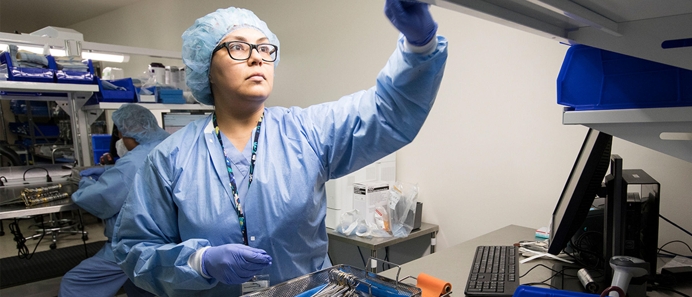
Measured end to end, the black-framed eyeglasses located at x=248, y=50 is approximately 147 millimeters.
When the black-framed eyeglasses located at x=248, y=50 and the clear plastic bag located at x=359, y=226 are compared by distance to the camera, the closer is the black-framed eyeglasses.
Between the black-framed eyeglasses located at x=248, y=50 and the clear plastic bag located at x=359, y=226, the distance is 1065 millimeters.
